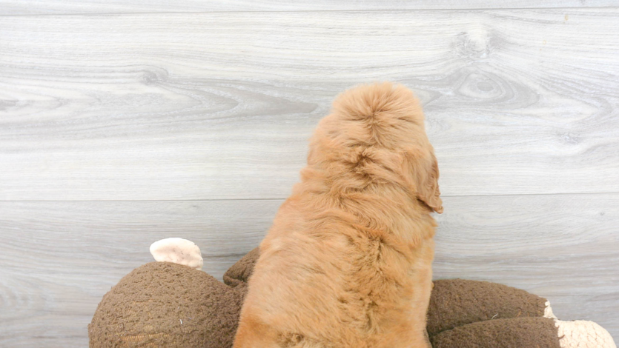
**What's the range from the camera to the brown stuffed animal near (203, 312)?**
Approximately 72.2cm.

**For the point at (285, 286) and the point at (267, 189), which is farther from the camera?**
the point at (267, 189)

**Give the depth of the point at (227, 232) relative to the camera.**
I'd say 85.2cm.

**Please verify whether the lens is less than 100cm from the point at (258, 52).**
Yes.

